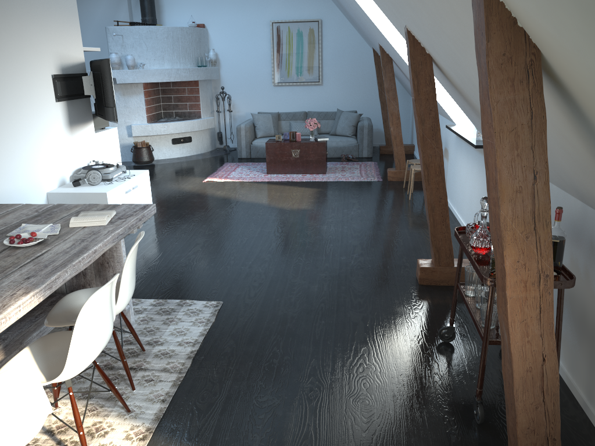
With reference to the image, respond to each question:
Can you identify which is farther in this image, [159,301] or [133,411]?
[159,301]

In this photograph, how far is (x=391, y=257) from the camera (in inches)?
177

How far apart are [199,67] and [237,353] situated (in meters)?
7.61

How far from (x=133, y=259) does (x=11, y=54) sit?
2893mm

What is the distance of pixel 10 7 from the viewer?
4.43 m

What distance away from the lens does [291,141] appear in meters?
7.85

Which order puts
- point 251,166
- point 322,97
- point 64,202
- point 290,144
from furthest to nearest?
1. point 322,97
2. point 251,166
3. point 290,144
4. point 64,202

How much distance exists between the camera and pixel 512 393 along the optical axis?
1808mm

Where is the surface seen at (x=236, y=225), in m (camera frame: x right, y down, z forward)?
(-0.65, 0.03, 5.49)

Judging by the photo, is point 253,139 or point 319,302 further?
point 253,139

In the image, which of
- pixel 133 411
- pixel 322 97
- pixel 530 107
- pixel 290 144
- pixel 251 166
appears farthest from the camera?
pixel 322 97

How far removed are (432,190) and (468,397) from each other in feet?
5.17

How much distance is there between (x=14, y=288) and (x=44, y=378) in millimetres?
397

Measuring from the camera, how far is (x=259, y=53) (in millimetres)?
10003

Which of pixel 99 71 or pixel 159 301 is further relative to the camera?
pixel 99 71

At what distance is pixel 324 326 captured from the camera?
336 cm

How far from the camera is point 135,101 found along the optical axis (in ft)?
30.0

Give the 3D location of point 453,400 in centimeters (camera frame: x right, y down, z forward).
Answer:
(79, 90, 259)

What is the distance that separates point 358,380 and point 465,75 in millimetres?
1760

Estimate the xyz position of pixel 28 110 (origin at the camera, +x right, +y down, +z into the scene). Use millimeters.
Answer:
(-2440, -1026, 4678)

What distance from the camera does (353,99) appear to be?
10.1 m

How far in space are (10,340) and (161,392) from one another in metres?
0.88

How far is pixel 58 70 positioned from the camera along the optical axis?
5147 mm
